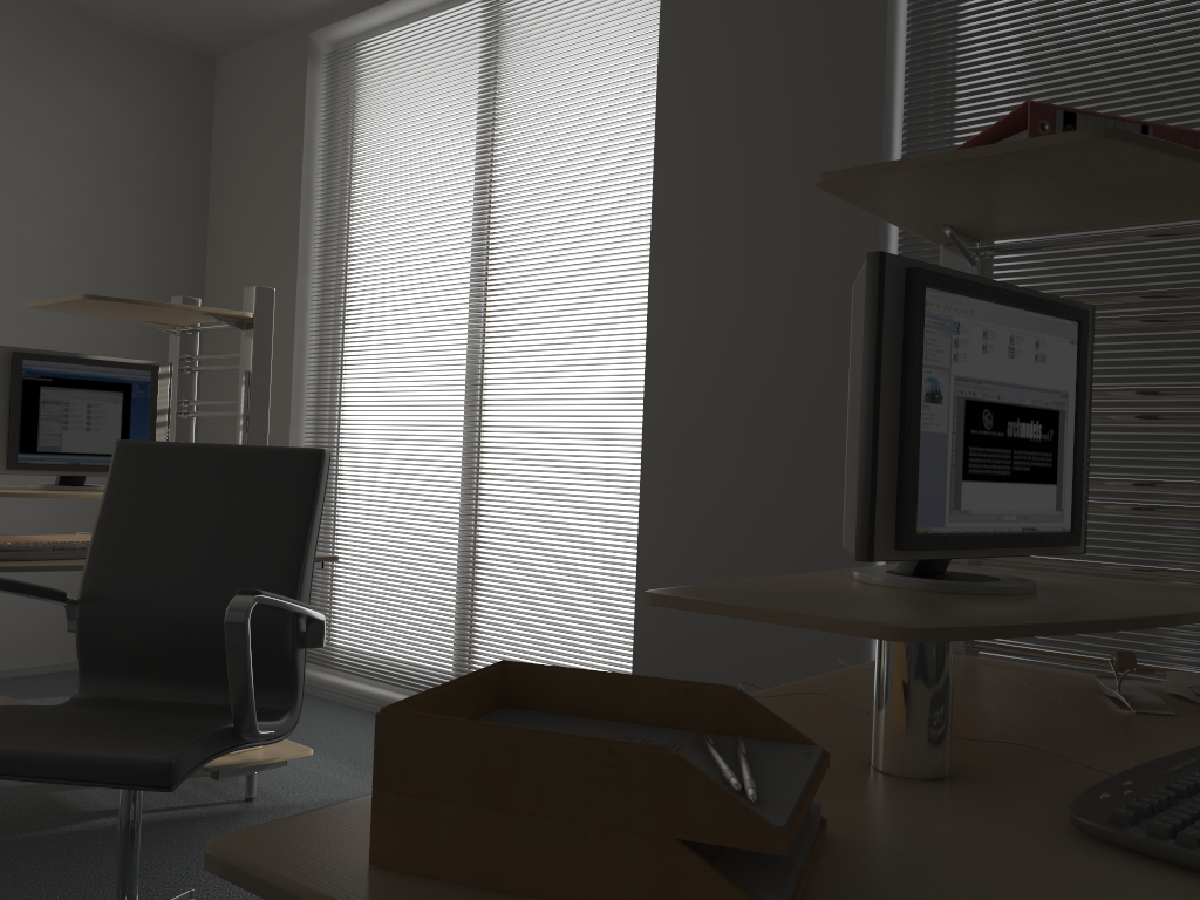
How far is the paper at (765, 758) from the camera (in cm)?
82.8
